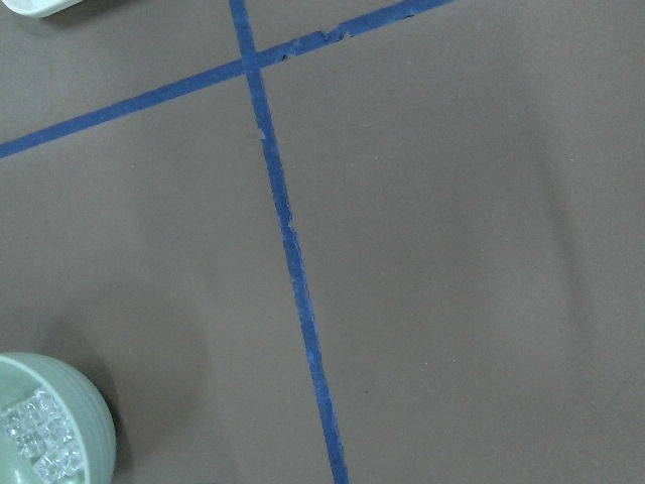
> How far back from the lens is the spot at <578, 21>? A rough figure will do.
0.24 m, roughly.
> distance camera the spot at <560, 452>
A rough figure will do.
Maybe 0.26 m.
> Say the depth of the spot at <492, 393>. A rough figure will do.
About 0.27 m.
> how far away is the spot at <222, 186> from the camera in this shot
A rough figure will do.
It's roughly 0.30 m from the lens.
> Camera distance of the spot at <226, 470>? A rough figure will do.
It's roughly 0.31 m from the lens.
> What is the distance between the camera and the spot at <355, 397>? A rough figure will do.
Around 0.29 m.
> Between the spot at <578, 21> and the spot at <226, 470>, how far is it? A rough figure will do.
That's roughly 0.34 m.
